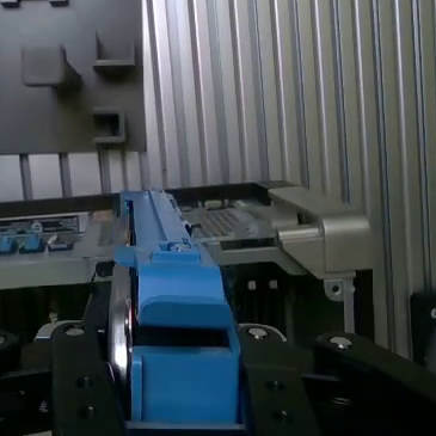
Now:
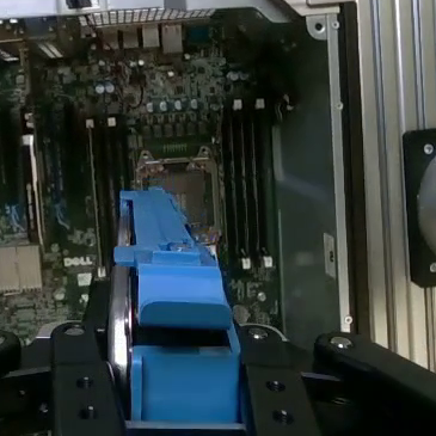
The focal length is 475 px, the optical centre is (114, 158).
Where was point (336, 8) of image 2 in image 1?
[352, 274]
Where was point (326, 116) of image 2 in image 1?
hidden
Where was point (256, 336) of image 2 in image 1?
on the gripper
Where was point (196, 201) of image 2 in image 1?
hidden
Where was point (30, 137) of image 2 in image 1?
hidden
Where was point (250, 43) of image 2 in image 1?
hidden
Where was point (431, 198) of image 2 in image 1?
out of view
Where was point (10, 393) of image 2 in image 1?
on the gripper
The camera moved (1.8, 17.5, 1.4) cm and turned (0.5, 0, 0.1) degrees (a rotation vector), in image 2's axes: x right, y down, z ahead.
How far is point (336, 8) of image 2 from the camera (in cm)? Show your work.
Match in image 1: (352, 274)
Lens distortion: small
With the camera's turn undone = (352, 274) rotated by (-0.5, 0, -0.1) degrees = (353, 278)
Shift in y = 278 - 8 = 270 px
Pixels from centre = 278 - 158 = 120 px
Depth = (focal length · move down - pixels from centre · move ahead) / shift = (475 · 17.5 - 120 · 1.4) / 270 = (8312.5 - 168) / 270 = 8144.5 / 270 = 30.2 cm
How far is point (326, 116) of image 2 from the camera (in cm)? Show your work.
Match in image 1: hidden, so can't triangulate
Estimated depth ≈ 32.3 cm
